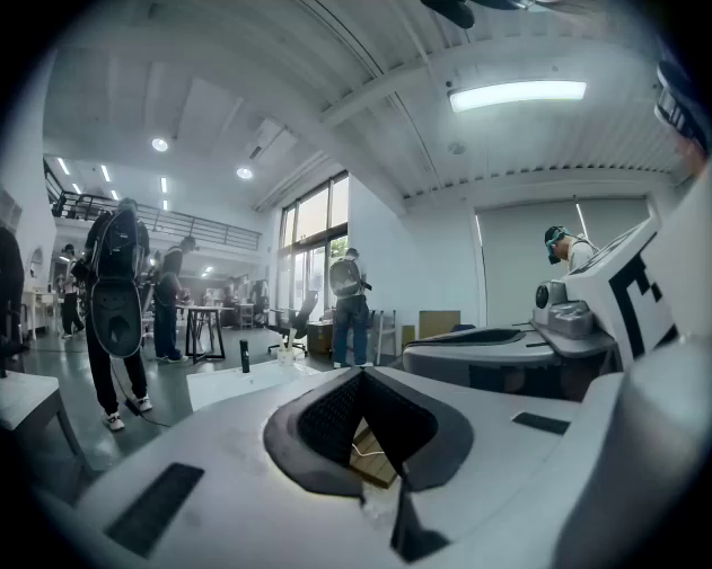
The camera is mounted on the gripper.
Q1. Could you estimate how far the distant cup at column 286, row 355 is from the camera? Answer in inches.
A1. 35.6 inches.

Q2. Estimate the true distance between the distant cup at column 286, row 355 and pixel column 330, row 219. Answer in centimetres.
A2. 412.2 centimetres.

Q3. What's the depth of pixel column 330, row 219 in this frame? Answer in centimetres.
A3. 439.2 centimetres.

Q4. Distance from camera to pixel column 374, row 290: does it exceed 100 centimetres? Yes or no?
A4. Yes.

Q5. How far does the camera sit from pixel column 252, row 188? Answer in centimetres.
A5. 528.6 centimetres.

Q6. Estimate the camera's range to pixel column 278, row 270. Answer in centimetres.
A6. 575.6 centimetres.

